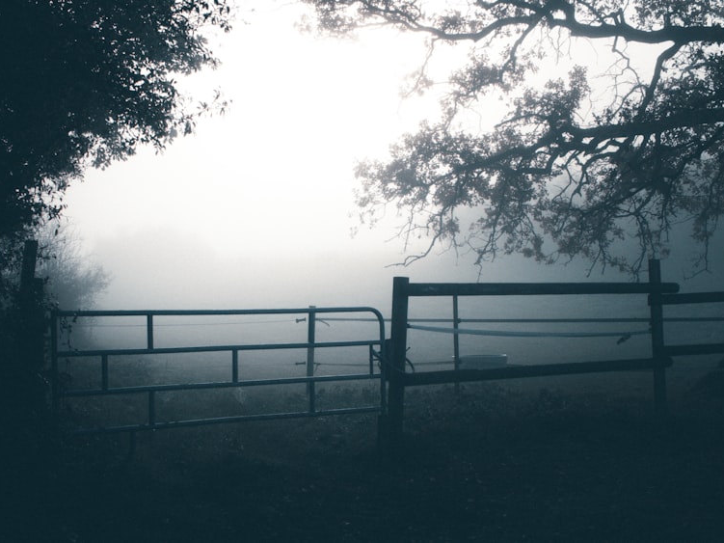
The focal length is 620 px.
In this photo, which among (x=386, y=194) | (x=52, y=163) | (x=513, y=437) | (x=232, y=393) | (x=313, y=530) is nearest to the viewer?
(x=313, y=530)

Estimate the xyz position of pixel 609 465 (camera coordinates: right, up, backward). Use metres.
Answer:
(2.18, -1.71, -5.63)

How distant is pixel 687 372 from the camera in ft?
47.9

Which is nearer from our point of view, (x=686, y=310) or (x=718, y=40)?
(x=718, y=40)

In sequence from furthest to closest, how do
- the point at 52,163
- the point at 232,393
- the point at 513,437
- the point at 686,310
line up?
1. the point at 686,310
2. the point at 232,393
3. the point at 513,437
4. the point at 52,163

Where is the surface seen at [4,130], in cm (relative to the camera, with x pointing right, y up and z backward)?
(-264, 104, -444)

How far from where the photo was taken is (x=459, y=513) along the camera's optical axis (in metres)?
4.68

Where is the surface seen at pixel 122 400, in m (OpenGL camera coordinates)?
(-4.08, -2.21, -10.39)

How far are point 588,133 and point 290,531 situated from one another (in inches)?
417

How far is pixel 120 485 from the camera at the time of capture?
4.84m

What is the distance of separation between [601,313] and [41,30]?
143 feet

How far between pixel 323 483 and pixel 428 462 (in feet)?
3.40

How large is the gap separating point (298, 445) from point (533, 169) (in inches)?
360

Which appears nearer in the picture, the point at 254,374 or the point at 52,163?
the point at 52,163

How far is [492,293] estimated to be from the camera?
20.8 ft

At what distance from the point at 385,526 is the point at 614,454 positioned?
103 inches

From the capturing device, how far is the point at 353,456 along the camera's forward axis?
6.10 meters

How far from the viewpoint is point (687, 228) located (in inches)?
2485

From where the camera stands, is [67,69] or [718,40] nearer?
[67,69]

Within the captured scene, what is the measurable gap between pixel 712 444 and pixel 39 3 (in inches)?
276

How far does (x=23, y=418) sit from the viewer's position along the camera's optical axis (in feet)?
14.2

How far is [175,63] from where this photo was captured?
419 inches

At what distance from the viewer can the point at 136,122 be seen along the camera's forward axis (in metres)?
6.05
